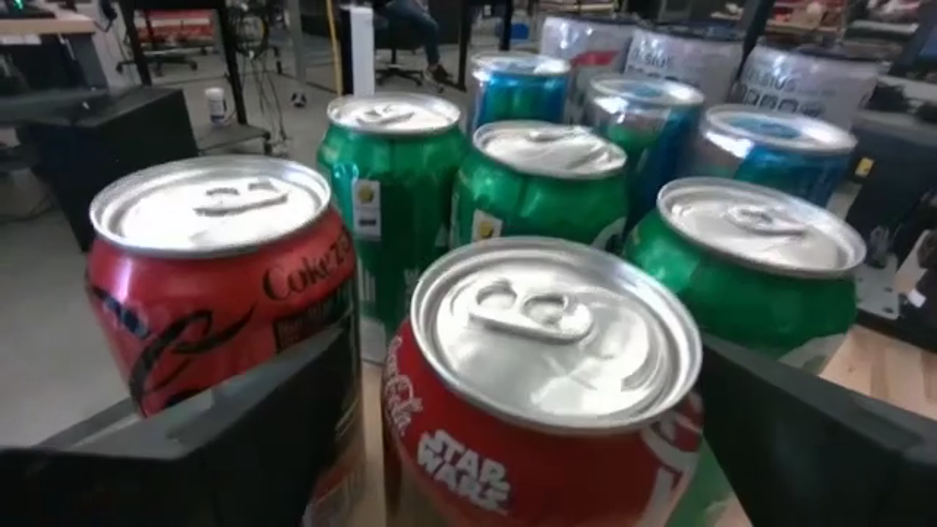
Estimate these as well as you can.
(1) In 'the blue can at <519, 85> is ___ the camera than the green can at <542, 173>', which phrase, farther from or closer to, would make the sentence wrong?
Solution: closer to
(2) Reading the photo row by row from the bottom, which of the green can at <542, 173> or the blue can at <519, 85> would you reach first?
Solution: the green can
